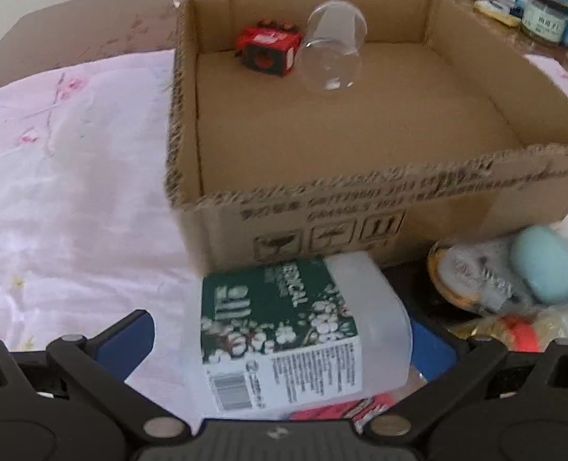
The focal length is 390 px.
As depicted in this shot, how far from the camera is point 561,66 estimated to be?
0.395 meters

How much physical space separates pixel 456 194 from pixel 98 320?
187 millimetres

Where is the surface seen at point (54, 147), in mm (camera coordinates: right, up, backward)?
(-178, 64, -256)

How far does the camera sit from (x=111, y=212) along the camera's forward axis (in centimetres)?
22.2

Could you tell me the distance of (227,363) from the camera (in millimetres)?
121

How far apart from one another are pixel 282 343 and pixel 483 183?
0.380 ft

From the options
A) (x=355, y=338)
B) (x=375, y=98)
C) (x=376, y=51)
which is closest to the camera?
(x=355, y=338)

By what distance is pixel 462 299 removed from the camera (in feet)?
0.575

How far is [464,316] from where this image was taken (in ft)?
0.587

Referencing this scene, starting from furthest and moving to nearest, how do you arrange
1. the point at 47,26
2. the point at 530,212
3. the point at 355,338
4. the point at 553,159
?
the point at 47,26 > the point at 530,212 > the point at 553,159 > the point at 355,338

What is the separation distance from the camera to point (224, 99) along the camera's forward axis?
0.903ft

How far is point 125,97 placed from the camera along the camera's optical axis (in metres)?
0.294

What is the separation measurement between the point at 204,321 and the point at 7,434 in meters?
0.090

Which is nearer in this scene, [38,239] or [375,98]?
[38,239]

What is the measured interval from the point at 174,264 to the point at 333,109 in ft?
0.528

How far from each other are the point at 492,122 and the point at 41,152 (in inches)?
14.02

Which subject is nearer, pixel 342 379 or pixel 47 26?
pixel 342 379

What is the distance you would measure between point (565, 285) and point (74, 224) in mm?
298

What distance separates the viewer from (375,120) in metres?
0.264

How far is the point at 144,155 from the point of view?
0.253 metres

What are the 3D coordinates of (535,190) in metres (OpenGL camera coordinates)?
(0.138, 0.021, -0.178)

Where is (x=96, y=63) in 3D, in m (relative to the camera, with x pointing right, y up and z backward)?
(-0.188, 0.167, -0.327)
